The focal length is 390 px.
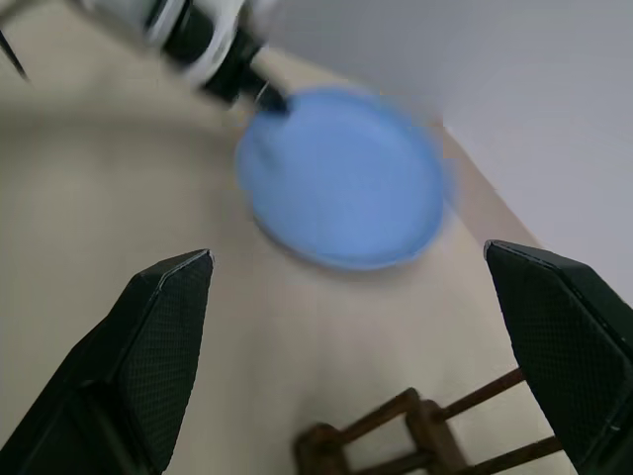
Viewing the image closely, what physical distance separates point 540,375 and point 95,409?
81 millimetres

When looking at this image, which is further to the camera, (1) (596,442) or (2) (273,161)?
(2) (273,161)

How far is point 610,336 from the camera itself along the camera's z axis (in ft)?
0.20

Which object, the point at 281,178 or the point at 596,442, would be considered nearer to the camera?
the point at 596,442

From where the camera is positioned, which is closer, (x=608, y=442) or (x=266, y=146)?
(x=608, y=442)

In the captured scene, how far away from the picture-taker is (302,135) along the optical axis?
0.39 metres

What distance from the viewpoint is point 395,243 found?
0.36m

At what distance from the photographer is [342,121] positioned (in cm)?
40.7

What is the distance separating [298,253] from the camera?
0.34 metres

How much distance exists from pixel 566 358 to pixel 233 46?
0.28 meters

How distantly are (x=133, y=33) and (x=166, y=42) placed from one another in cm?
2.1

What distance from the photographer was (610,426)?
61mm

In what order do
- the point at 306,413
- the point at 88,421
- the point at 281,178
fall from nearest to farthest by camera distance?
the point at 88,421 < the point at 306,413 < the point at 281,178

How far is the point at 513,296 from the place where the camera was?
3.48 inches

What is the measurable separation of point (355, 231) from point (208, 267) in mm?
273

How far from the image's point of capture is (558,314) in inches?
2.81

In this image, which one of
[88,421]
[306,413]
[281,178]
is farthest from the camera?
[281,178]

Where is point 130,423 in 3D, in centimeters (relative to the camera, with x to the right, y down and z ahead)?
(-2.8, 2.9, 6.1)

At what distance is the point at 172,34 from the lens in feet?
0.82

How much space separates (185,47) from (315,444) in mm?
273

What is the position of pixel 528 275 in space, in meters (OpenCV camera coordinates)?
(0.046, 0.008, 0.082)

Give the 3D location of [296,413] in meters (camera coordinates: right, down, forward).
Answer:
(-0.010, 0.117, 0.259)

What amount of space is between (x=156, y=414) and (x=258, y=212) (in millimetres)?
274
